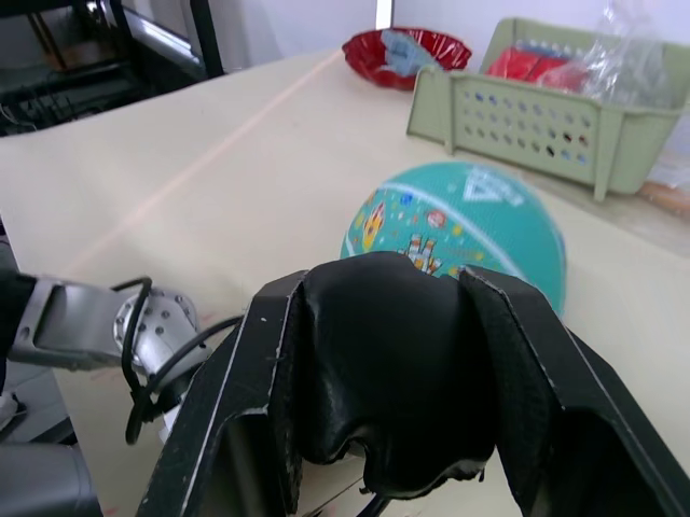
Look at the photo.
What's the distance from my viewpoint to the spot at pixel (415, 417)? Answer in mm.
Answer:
67 mm
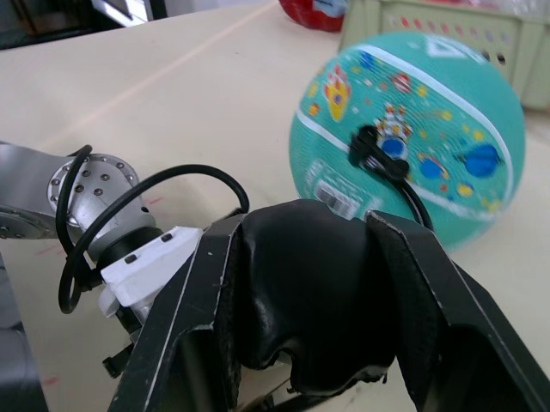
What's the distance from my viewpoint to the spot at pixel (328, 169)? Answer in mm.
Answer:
231 mm
